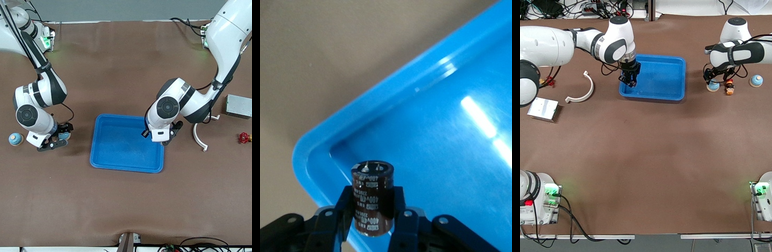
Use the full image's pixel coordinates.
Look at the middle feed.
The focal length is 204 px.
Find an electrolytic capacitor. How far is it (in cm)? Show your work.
Pixel: (372, 197)
Opposite edges: (372, 160), (374, 236)
Span in pixels = sqrt((374 - 372)**2 + (236 - 160)**2) = 76 px
Actual span ~ 5.1 cm
Depth = focal length * actual span / span in pixels = 204 * 5.1 / 76 = 13.7 cm
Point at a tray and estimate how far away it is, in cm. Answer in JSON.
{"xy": [321, 157], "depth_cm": 18.5}
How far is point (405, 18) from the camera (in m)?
0.160
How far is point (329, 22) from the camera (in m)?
0.166
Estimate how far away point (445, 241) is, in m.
0.099
